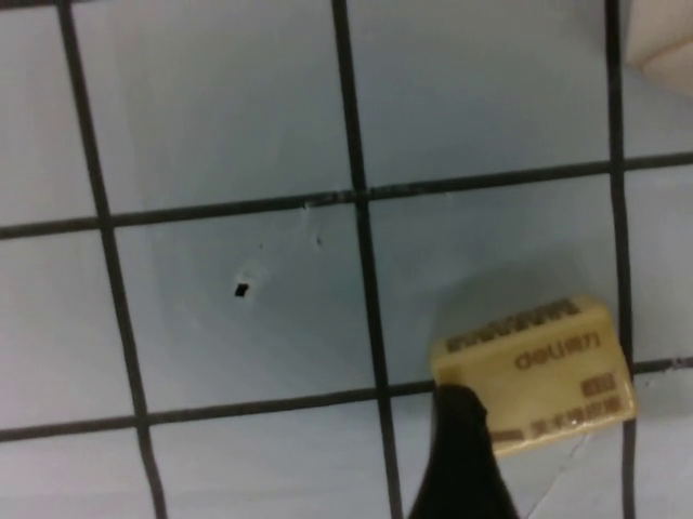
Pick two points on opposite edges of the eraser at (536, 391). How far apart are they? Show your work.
Physical size ≈ 2.3 cm
Edge pixels: (513, 316), (552, 441)
Apparent size = √((552 − 513)² + (441 − 316)²) = 131 px
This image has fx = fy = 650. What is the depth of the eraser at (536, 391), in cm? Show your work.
Distance = focal length × physical size ÷ apparent size = 650 × 2.3 ÷ 131 = 11.4 cm
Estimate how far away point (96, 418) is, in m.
0.130
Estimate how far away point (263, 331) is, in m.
0.127
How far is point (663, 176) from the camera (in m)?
0.123
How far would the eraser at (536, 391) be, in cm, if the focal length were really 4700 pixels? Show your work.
Distance = focal length × physical size ÷ apparent size = 4700 × 2.3 ÷ 131 = 82.5 cm
